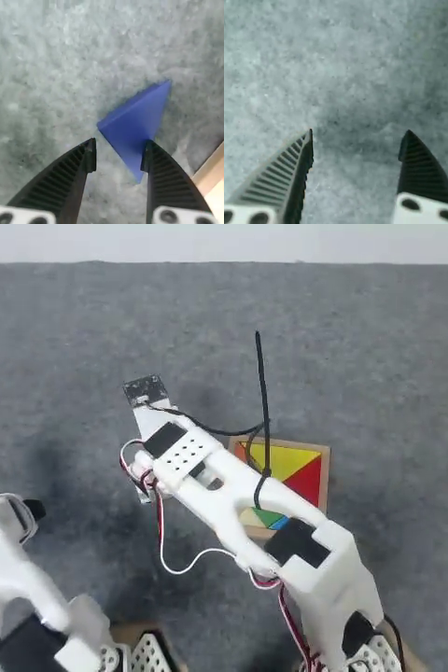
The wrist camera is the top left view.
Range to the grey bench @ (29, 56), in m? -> Around 0.119 metres.
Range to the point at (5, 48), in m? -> Around 0.118 metres.
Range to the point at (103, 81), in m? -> Around 0.120 metres.
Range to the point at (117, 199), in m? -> Around 0.143 metres.
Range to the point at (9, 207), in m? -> Around 0.074 metres.
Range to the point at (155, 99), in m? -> Around 0.113 metres.
